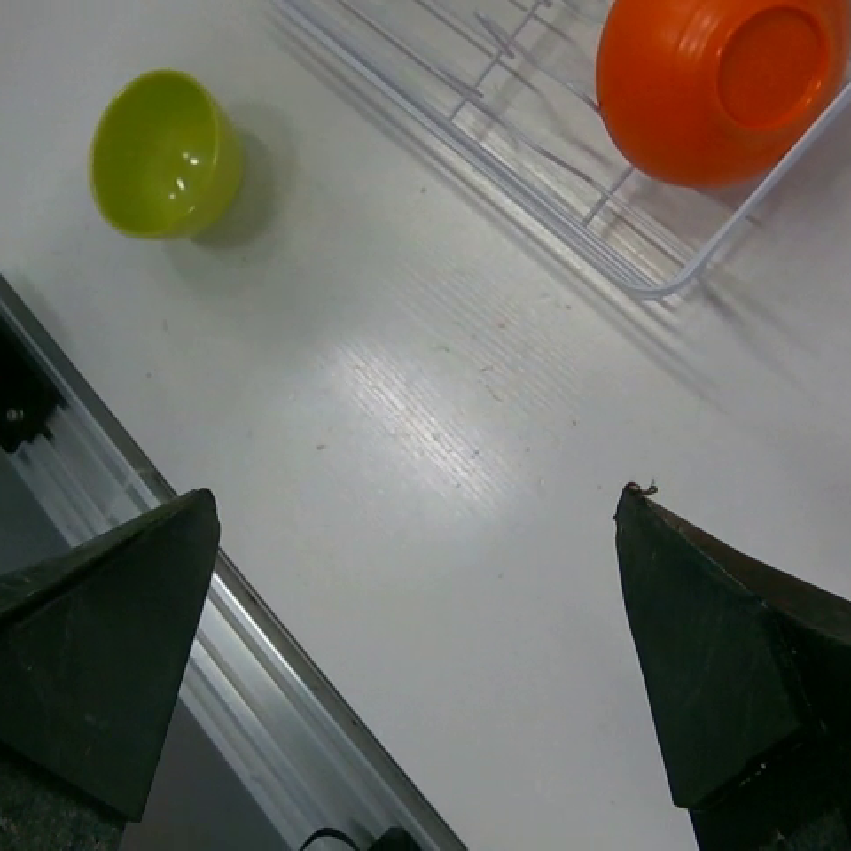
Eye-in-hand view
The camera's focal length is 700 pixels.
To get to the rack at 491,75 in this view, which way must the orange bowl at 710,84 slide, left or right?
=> Left
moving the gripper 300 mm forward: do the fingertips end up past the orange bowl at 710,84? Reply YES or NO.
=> YES
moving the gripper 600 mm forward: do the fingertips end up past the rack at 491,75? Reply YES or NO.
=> YES
